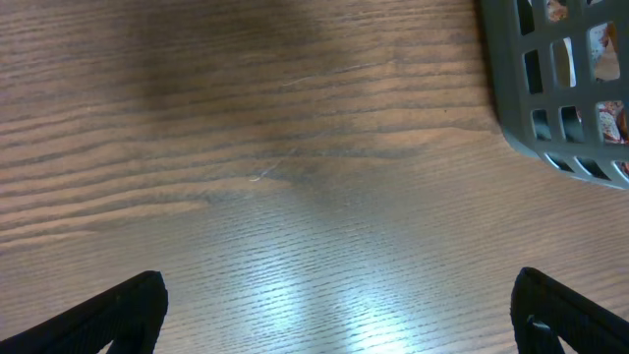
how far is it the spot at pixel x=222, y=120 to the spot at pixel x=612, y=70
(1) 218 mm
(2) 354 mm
1
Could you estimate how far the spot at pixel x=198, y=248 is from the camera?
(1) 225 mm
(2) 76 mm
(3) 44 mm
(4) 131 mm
1
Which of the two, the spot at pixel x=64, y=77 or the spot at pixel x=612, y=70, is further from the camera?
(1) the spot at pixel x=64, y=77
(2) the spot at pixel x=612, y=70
1
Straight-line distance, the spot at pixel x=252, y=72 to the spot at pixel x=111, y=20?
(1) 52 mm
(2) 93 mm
2
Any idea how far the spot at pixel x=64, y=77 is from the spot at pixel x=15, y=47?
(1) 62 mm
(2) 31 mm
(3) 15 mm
2
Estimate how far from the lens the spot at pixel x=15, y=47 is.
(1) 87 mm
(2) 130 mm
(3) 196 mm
3
